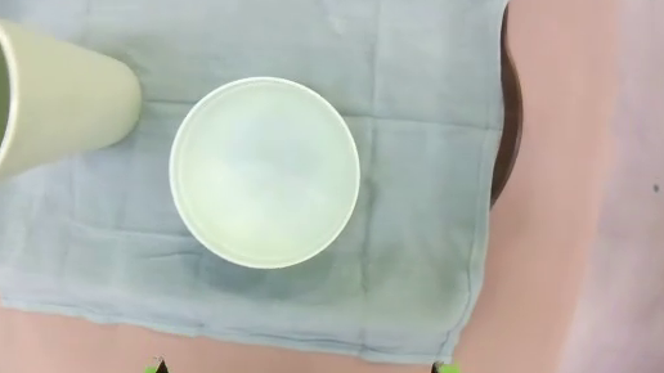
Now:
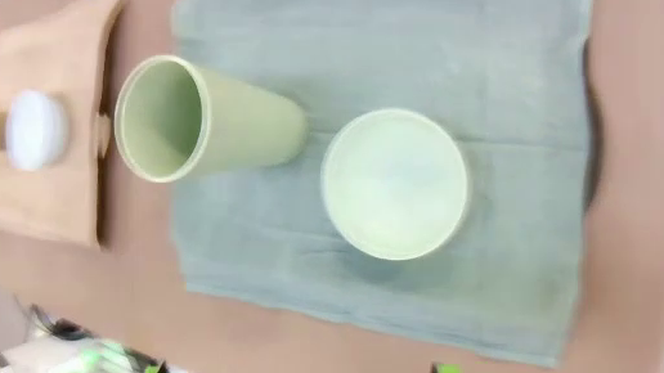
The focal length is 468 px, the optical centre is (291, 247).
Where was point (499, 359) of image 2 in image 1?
[388, 364]
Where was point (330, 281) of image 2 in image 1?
[179, 291]
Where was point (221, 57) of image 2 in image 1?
[36, 9]
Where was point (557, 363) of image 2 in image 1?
[454, 362]
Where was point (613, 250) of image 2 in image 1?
[516, 239]
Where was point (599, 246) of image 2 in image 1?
[501, 236]
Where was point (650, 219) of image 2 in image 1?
[557, 206]
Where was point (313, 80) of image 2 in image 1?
[152, 36]
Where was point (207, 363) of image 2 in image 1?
out of view
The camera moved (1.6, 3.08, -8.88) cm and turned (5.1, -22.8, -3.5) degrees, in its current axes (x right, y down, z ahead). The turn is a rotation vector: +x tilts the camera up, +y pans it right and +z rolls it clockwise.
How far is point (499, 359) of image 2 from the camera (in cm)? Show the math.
In image 1: (388, 364)
Lens distortion: too large to triangulate
Estimated depth ≈ 38.1 cm
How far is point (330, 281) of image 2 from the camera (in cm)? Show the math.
In image 1: (179, 291)
Lens distortion: small
Without the rotation = (179, 291) rotated by (-5.1, 22.8, 3.5) degrees = (364, 332)
Shift in y = 332 - 281 = 51 px
Pixels from centre = 332 - 247 = 85 px
Depth = (focal length * move down - pixels from centre * move ahead) / shift = (468 * 3.08 - 85 * (-8.88)) / 51 = (1441.44 - (-754.8)) / 51 = 2196.24 / 51 = 43.1 cm
